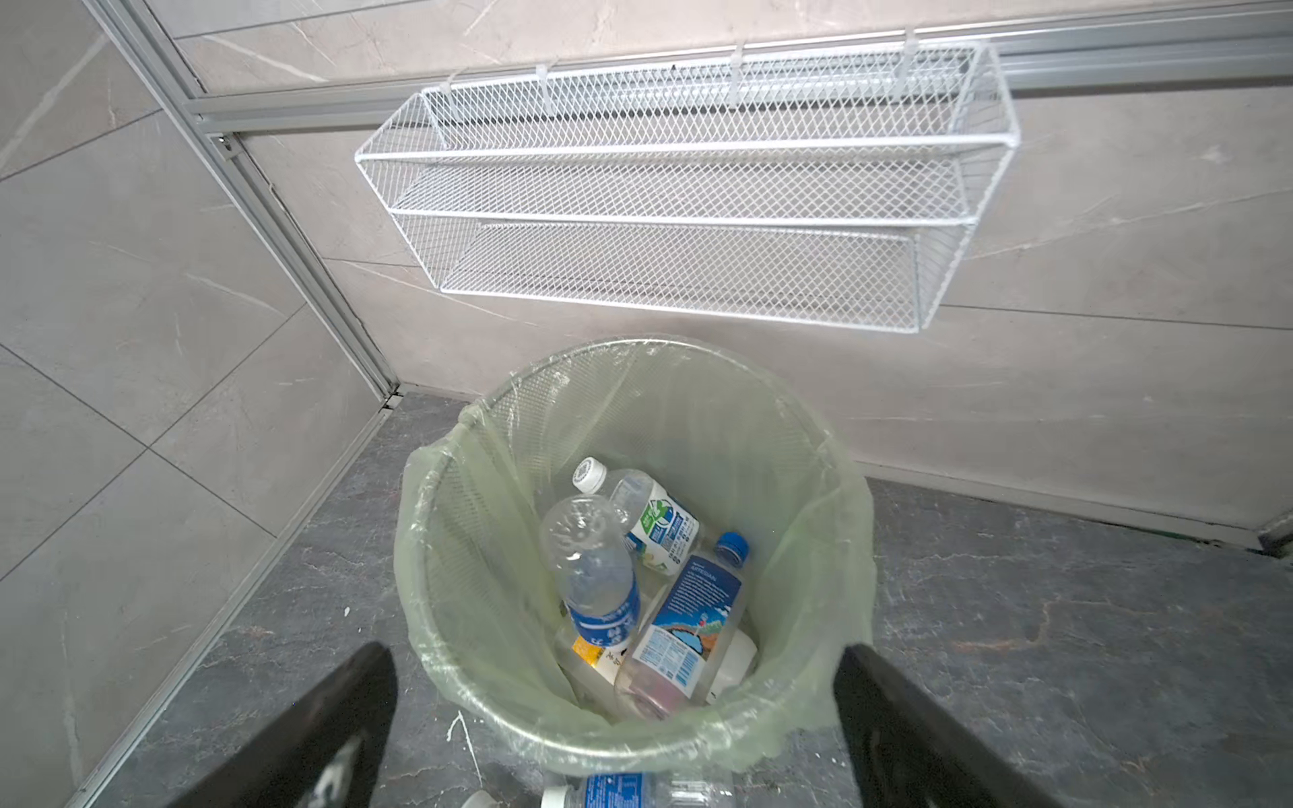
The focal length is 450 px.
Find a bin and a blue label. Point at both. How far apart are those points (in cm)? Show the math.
Bin: pixel (662, 405), depth ≈ 39.1 cm
Blue label: pixel (608, 629), depth ≈ 38.9 cm
Gap across the image ≈ 18.6 cm
Depth gap = 39.1 − 38.9 = 0.2 cm
Distance = √(gap across the image² + depth gap²) = √(18.6² + 0.2²) = 18.6 cm
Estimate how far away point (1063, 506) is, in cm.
51.1
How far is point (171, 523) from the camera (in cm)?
57.4
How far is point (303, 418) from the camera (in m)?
0.718
